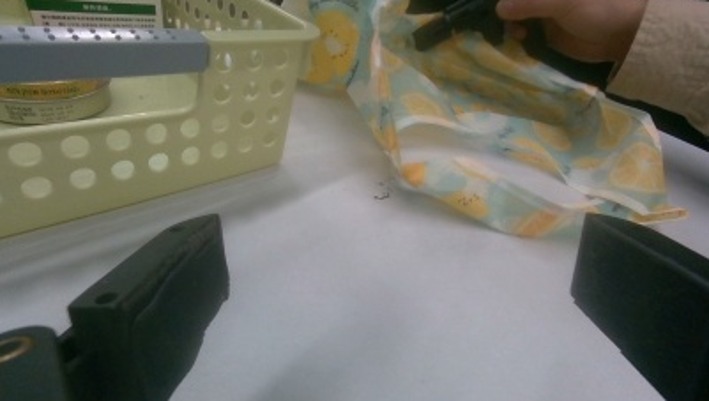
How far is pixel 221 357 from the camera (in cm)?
13.7

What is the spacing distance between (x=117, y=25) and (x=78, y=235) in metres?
0.179

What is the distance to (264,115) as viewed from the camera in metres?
0.203

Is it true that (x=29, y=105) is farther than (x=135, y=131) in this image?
Yes

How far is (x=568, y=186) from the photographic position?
301 mm

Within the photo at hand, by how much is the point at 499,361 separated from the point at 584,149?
0.247 m

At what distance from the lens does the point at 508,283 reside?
19.9 cm

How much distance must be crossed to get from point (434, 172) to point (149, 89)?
8.17 inches

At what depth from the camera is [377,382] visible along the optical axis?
0.142 meters

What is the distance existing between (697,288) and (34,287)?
0.194 m

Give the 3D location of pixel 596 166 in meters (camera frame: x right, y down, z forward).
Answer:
(0.200, -0.028, 0.312)

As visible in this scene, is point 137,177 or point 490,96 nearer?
point 137,177

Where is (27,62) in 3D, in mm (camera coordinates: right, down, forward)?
(-97, -41, 115)

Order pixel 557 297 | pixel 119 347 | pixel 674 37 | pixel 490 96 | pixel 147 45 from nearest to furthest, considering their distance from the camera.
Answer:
pixel 119 347, pixel 147 45, pixel 557 297, pixel 674 37, pixel 490 96

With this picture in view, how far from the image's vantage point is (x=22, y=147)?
13.8cm

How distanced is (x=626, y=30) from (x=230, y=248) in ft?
1.216

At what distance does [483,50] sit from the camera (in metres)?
0.380

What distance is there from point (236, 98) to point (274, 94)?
0.074 ft

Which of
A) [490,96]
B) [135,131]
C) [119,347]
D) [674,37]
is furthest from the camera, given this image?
[490,96]

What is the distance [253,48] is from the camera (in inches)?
6.58

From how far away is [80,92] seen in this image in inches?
8.67

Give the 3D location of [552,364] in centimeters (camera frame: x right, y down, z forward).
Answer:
(8.7, 7.2, 16.4)

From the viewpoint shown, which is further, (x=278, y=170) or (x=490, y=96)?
(x=490, y=96)
